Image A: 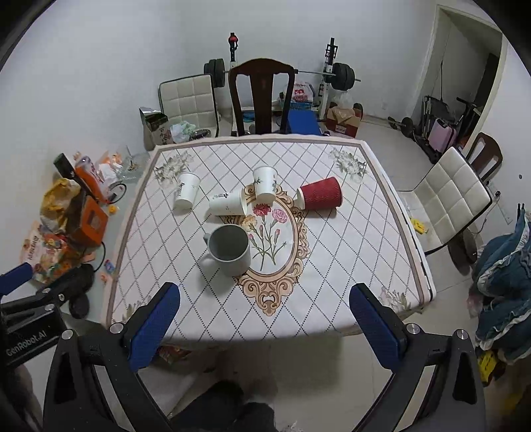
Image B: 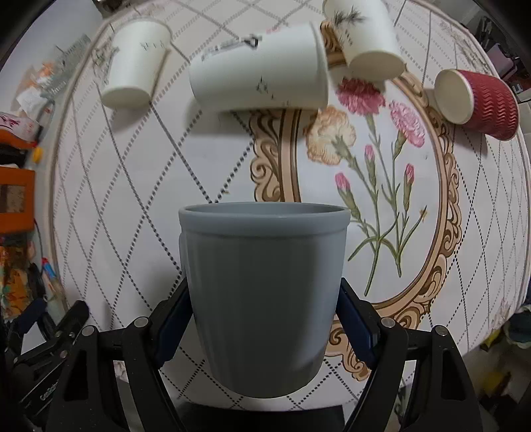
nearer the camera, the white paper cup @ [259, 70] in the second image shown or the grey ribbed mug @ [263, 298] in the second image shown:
the grey ribbed mug
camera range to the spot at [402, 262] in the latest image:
5.9 inches
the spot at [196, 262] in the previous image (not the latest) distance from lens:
19.1 inches
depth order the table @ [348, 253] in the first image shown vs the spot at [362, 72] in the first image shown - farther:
the spot at [362, 72] in the first image shown
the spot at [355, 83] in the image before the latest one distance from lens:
76.8 inches
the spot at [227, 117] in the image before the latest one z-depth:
88.8 inches
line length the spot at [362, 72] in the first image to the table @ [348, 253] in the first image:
100.7 inches
